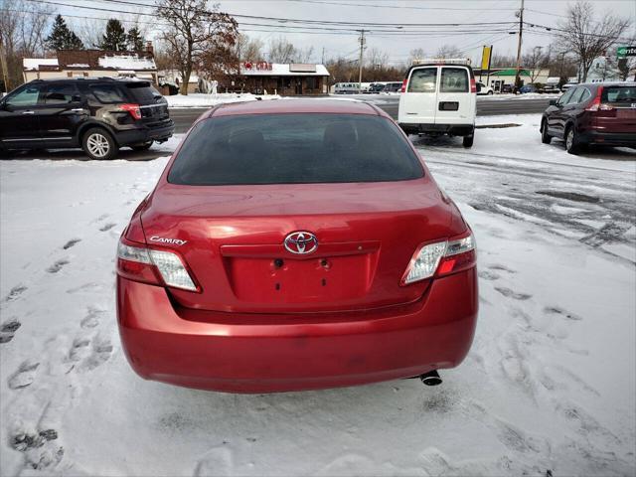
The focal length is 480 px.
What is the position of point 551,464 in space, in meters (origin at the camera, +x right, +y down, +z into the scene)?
(1.08, 1.05, 2.23)

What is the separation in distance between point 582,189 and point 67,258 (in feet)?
25.1

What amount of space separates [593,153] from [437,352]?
38.6ft

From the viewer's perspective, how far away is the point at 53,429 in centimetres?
242

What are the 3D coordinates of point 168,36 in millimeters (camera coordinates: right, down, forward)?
(-13680, -18498, 44000)

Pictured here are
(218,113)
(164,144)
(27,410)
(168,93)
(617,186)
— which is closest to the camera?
(27,410)

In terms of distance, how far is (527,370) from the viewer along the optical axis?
2924 millimetres

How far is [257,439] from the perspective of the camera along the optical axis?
2.39 metres

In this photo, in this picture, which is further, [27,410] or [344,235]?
[27,410]

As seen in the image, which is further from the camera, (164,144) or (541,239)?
(164,144)

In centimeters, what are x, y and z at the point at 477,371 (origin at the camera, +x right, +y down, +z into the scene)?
(96, 80, 291)

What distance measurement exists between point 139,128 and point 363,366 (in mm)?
10032

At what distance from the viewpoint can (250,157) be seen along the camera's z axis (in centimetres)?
272

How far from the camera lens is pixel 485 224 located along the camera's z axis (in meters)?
5.95

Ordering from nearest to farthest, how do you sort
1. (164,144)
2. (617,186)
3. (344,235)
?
(344,235), (617,186), (164,144)

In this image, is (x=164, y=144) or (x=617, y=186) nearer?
(x=617, y=186)

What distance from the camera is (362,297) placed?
2096mm

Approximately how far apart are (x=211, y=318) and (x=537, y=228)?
16.1ft

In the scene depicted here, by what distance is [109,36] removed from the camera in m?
77.7

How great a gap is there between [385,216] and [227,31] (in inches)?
1883

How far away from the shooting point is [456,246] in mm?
2230

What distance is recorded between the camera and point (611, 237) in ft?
18.1

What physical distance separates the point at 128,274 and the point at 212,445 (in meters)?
0.93
